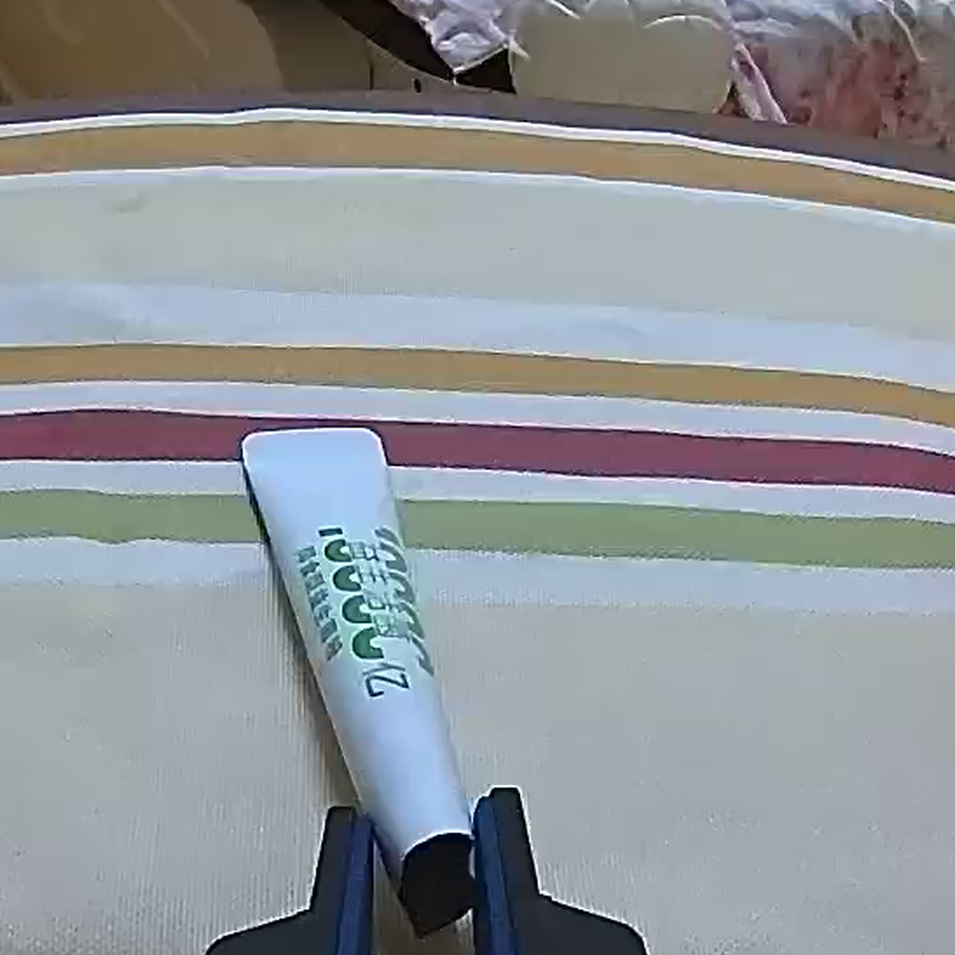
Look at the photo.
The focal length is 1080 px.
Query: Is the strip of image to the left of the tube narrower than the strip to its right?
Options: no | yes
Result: yes
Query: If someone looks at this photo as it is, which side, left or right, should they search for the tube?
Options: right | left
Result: left
